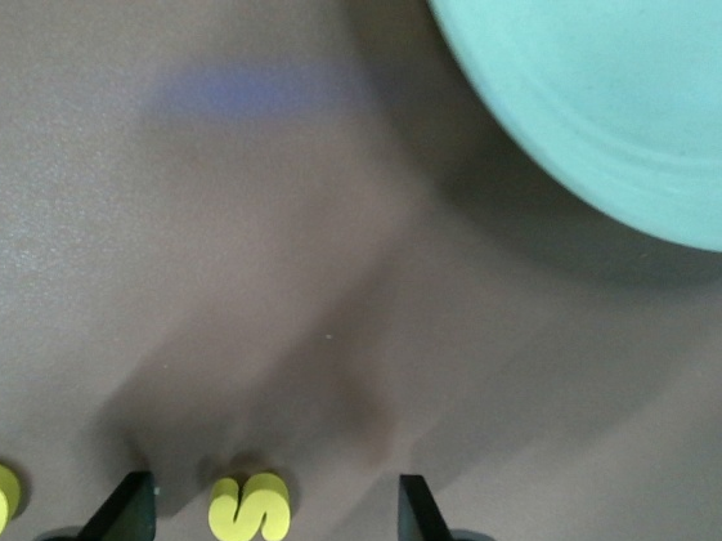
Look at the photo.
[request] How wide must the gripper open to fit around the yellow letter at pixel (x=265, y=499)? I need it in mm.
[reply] Approx. 24 mm.
